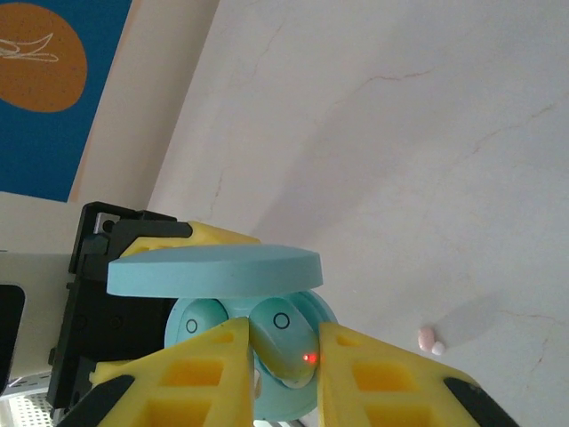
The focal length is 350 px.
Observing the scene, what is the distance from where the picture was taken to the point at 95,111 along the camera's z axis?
0.641 metres

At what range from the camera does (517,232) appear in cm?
30.2

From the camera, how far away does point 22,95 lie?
0.561m

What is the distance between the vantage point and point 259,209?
19.99 inches

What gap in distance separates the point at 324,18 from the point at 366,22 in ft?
0.248

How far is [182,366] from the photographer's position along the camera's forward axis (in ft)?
0.230

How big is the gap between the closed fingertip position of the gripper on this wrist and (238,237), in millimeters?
51

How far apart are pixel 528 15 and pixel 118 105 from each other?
643 mm

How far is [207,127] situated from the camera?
62.5cm

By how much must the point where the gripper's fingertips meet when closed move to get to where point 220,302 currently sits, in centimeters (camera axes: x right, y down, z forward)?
(-2.1, -0.6, 1.4)

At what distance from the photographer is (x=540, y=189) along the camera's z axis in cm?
29.7

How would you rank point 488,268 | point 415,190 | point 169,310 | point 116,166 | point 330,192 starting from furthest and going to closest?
point 116,166, point 330,192, point 415,190, point 488,268, point 169,310

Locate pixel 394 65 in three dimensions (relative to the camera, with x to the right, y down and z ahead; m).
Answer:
(0.132, -0.173, 0.408)

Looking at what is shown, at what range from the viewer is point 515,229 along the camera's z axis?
30.4 cm

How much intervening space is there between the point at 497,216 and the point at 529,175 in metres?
0.044

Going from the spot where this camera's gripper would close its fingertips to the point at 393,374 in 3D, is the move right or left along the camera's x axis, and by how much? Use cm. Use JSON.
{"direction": "right", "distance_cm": 2.1}

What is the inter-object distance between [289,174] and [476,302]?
27.2cm

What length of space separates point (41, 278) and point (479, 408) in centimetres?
16.3

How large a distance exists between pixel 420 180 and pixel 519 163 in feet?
0.291

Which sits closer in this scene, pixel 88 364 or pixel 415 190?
pixel 88 364

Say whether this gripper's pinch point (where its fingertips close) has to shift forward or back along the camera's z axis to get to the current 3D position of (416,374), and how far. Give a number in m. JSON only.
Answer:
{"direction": "back", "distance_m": 0.029}

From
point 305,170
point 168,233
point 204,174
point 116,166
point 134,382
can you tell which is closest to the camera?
point 134,382

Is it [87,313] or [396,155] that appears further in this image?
[396,155]

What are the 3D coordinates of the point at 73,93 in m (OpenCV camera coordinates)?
(-0.366, -0.208, 0.607)

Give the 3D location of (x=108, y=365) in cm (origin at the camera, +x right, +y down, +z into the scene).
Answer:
(-6.5, 5.7, 13.0)

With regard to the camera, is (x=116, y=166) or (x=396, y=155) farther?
(x=116, y=166)

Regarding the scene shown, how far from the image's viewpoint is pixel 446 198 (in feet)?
1.131
